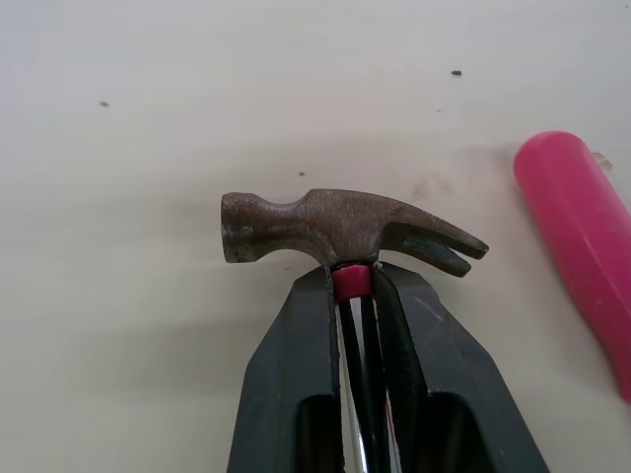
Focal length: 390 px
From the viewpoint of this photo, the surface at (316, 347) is 6.7cm away.
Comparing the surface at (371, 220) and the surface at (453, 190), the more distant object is the surface at (453, 190).
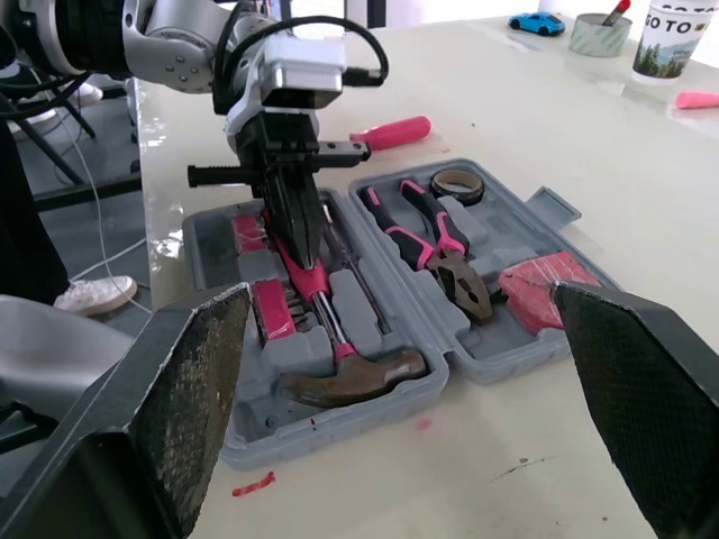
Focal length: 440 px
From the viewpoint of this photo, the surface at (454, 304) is 26.4cm away.
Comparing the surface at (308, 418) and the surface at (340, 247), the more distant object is the surface at (340, 247).
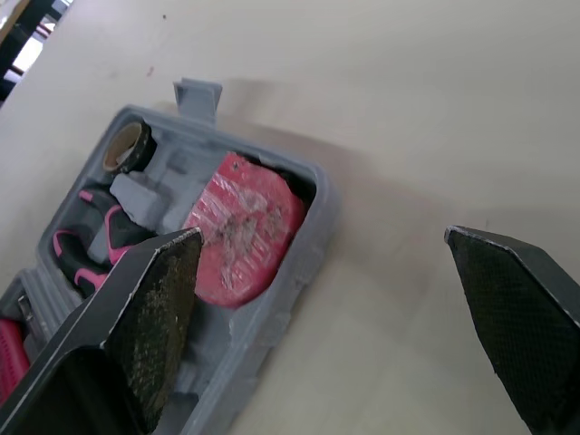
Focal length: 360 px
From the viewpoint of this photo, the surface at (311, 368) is 12.3cm away.
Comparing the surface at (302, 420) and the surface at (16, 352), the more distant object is the surface at (16, 352).
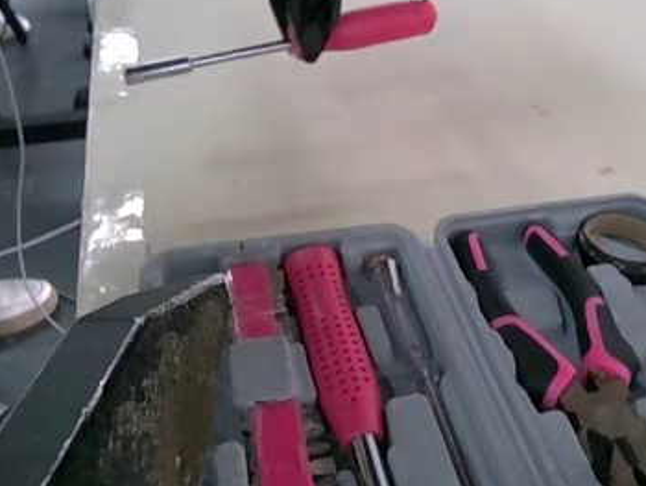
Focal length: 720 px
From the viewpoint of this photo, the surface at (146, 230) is 36.5cm away.
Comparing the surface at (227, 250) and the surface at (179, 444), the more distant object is the surface at (227, 250).
